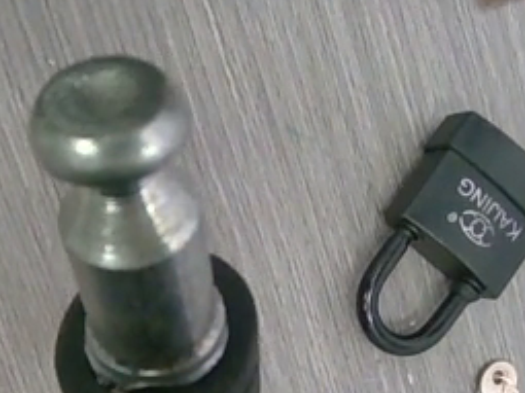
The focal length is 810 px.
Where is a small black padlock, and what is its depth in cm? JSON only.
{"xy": [478, 204], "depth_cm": 29.3}
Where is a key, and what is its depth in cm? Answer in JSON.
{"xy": [497, 389], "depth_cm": 32.8}
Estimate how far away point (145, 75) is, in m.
0.061
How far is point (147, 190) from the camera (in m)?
0.062
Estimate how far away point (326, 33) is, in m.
0.300
